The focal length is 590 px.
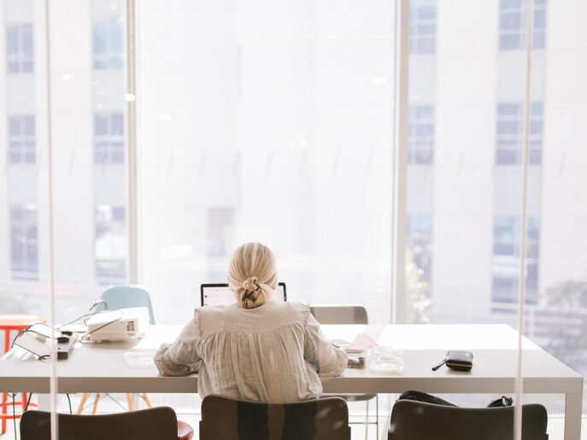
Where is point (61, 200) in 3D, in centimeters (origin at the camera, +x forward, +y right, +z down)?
(343, -138, -12)

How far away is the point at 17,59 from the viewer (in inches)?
133

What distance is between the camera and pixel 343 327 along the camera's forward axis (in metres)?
2.70

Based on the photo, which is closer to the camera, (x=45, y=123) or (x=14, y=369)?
(x=14, y=369)

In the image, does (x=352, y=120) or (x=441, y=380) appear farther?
(x=352, y=120)

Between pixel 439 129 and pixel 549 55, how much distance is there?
0.73 meters

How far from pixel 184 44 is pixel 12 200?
139 centimetres

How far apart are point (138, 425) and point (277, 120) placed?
2237 millimetres

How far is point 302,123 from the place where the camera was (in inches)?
137

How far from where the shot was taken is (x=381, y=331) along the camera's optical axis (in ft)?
8.63

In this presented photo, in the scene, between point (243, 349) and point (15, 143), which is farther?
point (15, 143)

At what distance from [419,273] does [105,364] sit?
205cm

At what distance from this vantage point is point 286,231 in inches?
138

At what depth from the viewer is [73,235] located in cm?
346

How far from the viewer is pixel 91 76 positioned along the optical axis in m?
3.39

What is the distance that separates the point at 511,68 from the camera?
3418mm

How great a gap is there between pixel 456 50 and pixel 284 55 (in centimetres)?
99

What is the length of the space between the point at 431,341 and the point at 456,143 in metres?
1.43

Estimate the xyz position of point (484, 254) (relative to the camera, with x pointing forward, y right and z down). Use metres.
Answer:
(3.49, 1.11, 0.20)

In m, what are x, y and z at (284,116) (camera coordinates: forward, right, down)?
(3.47, -0.05, -0.61)

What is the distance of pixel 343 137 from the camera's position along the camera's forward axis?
3494 millimetres
